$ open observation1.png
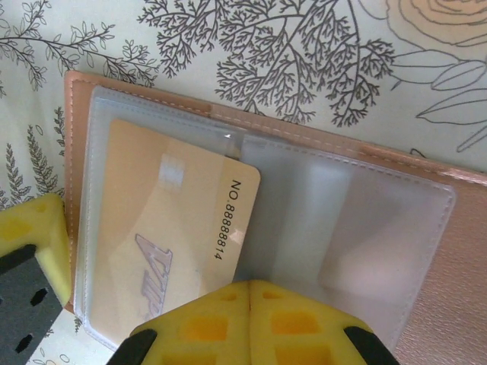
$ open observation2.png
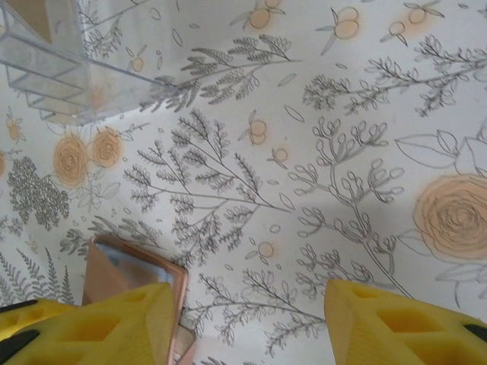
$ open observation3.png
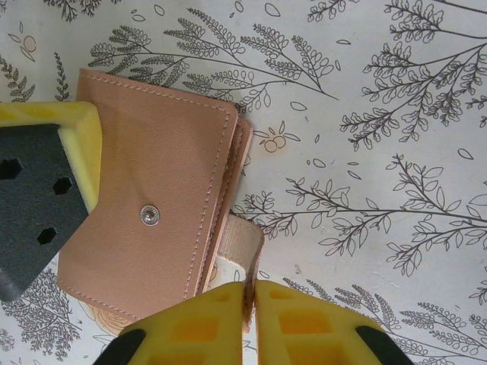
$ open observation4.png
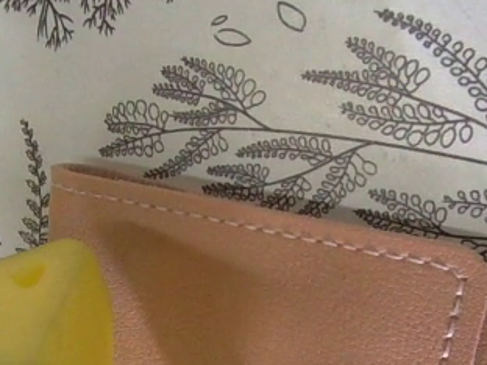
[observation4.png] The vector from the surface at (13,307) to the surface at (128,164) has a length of 0.046 m.
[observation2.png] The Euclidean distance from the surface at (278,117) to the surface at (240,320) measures 0.124 m.
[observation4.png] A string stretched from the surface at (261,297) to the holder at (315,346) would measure 0.011 m.
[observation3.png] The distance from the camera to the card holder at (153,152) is 0.119 m.
